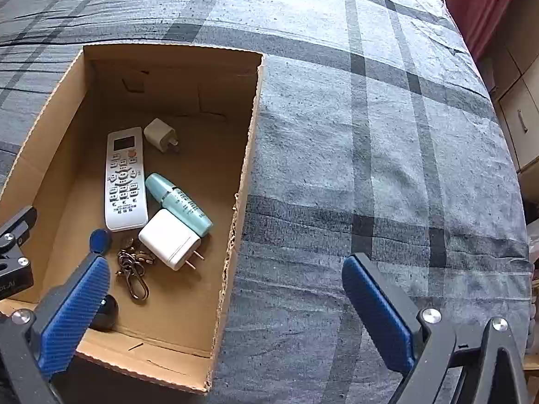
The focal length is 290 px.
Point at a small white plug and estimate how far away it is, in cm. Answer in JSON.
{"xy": [159, 133], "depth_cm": 32.7}
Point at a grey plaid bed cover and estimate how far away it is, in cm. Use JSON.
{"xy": [349, 130], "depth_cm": 36.3}
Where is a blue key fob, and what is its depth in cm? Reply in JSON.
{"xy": [99, 239], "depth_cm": 28.9}
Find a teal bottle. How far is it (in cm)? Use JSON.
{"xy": [177, 201], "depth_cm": 28.8}
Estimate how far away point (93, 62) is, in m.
0.301
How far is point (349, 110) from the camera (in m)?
0.381
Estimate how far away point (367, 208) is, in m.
0.312
